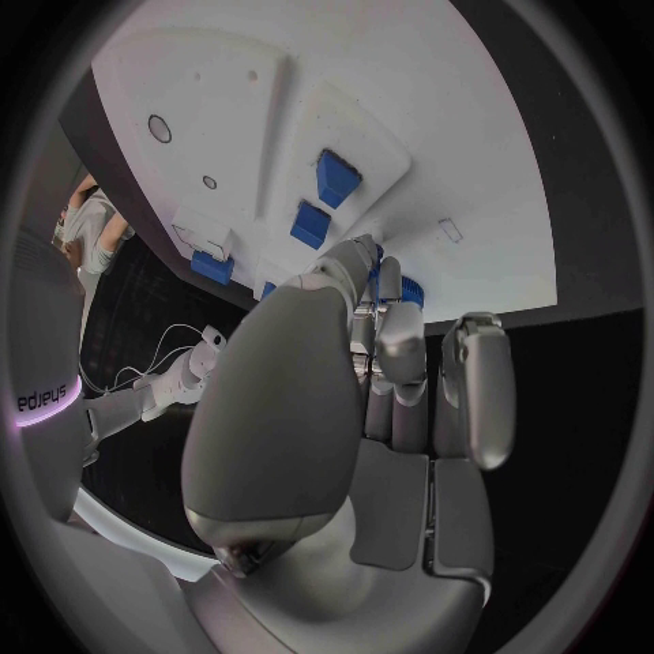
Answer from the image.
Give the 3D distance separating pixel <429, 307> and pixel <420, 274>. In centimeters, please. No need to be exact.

roughly 6 centimeters

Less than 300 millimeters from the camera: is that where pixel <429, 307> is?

Yep.

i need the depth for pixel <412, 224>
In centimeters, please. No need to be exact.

Roughly 11 centimeters from the viewpoint.

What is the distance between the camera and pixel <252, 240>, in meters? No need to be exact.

That's 0.18 meters.

